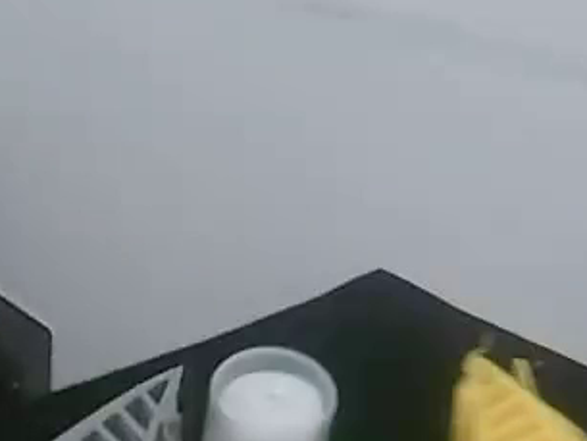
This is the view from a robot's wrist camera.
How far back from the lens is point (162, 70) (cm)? 106 centimeters
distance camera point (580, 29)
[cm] 72 centimeters
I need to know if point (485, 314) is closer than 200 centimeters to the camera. yes
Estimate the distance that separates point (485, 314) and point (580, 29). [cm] 27 centimeters
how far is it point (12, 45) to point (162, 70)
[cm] 32 centimeters
